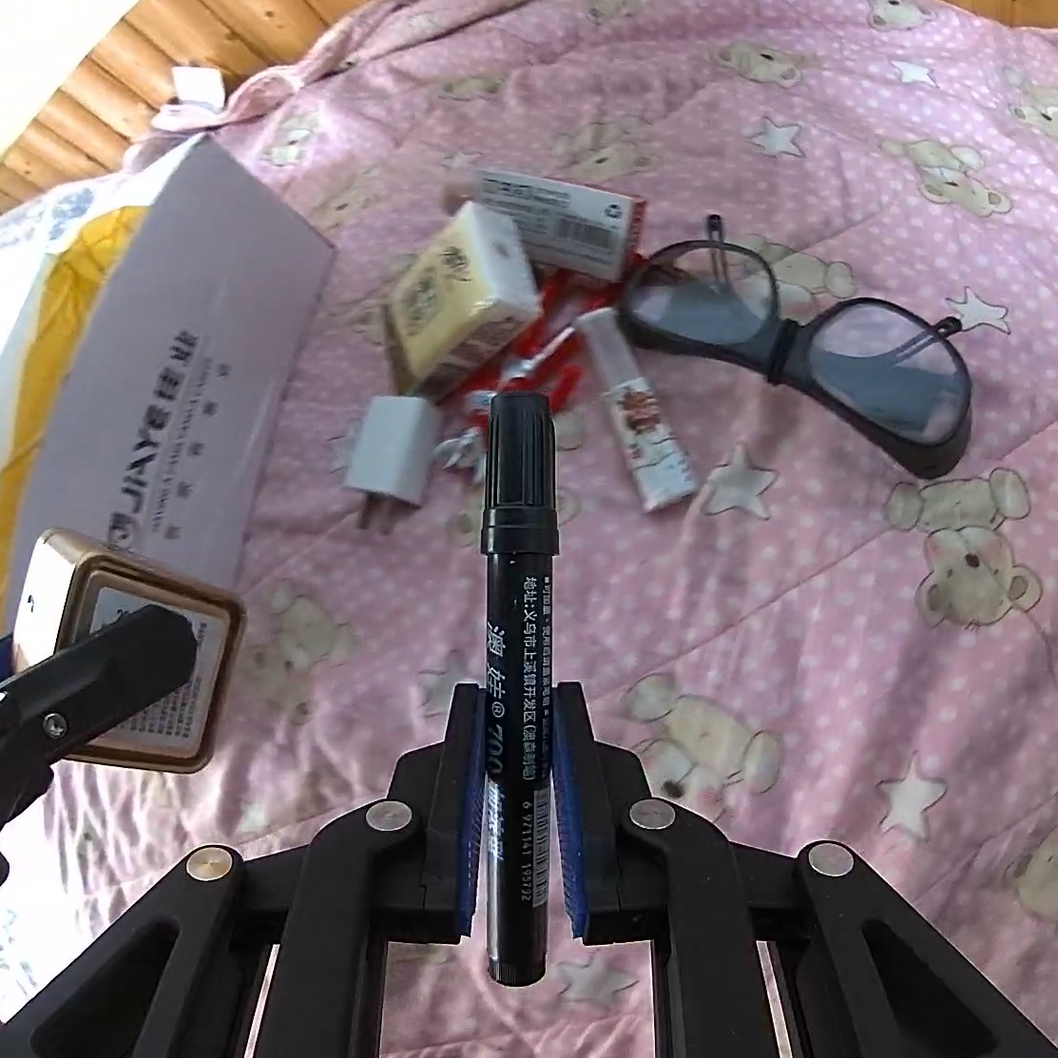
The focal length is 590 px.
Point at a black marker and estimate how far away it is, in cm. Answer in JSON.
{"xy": [515, 605], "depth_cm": 11.5}
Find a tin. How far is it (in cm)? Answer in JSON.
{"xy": [173, 722], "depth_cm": 11.7}
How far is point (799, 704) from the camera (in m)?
0.168
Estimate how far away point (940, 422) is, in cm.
15.8
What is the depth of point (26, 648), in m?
0.109
